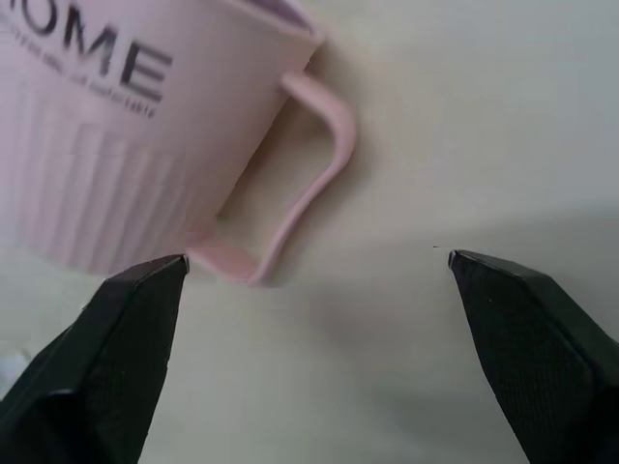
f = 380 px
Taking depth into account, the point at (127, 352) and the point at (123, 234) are 6.0 cm apart.
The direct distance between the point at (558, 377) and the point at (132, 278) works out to 7.8 cm.
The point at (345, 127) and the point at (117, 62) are 5.9 cm apart.
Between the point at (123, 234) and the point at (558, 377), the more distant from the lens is the point at (123, 234).
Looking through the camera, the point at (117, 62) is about 8.8 cm away.
